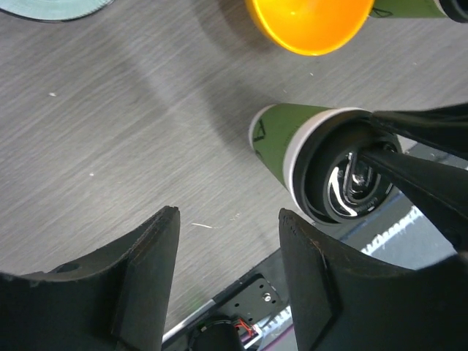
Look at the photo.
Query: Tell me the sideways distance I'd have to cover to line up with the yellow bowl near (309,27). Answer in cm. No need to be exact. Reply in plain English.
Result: About 7 cm to the right, I think.
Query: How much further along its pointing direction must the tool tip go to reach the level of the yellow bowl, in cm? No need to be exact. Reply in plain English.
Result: 17 cm in the pointing direction.
